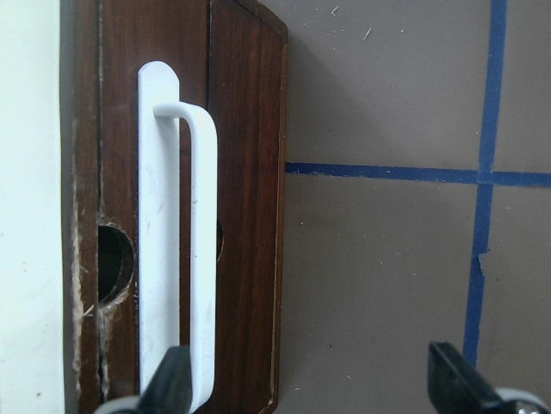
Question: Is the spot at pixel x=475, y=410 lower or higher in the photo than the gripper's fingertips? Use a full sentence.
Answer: In the photo, the spot at pixel x=475, y=410 appears lower than the gripper's fingertips.

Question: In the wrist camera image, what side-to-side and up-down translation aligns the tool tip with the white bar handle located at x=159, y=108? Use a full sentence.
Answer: Lining up the fingers on the white bar handle located at x=159, y=108 means moving them 71 mm to the left and 103 mm up.

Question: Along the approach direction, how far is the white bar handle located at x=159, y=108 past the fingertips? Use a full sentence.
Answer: In the gripper's forward direction, the gap from the tips to the white bar handle located at x=159, y=108 measures 49 mm.

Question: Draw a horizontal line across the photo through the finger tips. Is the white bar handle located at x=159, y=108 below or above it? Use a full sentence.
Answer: The white bar handle located at x=159, y=108 appears above the finger tips in the photo.

